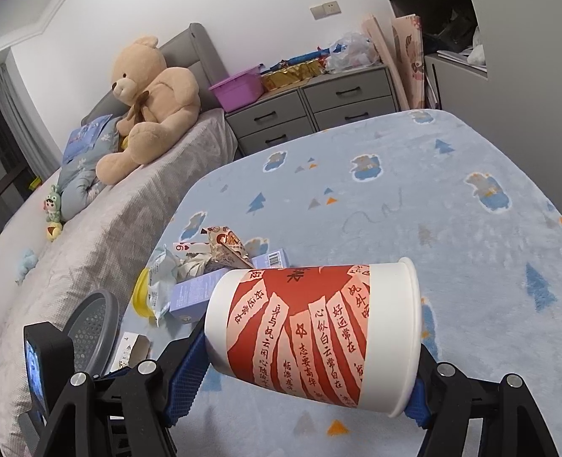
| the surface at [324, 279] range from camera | 3.6in |
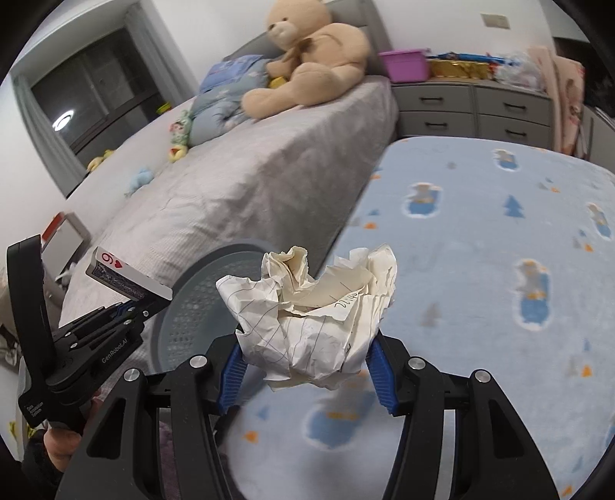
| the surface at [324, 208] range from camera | 29.2in |
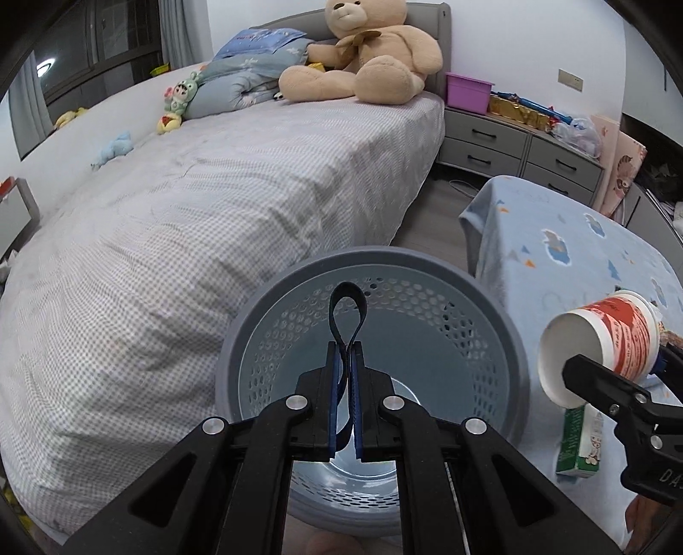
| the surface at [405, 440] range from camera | 2.4in |
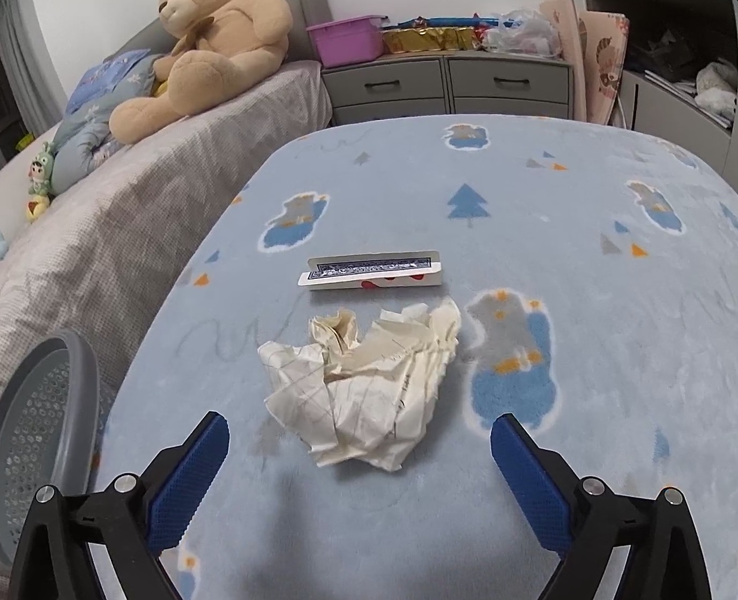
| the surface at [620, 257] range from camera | 7.2in |
